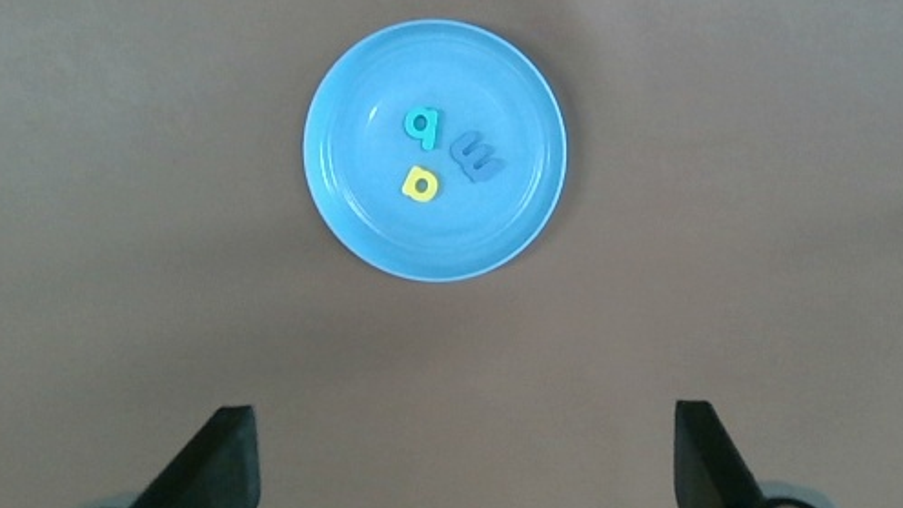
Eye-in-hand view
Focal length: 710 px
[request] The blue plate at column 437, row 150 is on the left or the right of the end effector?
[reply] left
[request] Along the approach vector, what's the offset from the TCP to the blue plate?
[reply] 38.8 cm
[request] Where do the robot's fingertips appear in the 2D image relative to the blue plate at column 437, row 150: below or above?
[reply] below
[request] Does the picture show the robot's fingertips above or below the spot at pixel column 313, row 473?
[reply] above
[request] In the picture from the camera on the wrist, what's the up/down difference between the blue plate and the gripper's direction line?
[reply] up by 2.8 cm
